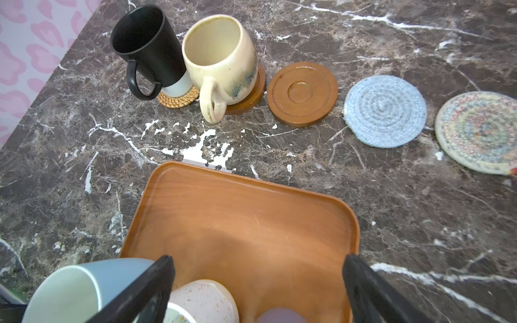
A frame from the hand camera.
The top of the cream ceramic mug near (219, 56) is four inches above the work surface.
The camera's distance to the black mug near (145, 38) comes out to twelve inches.
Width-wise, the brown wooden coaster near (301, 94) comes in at four inches.
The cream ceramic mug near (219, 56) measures four inches across.
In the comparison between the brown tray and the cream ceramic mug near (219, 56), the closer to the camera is the brown tray.
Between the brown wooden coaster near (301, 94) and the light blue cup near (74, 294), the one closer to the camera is the light blue cup.
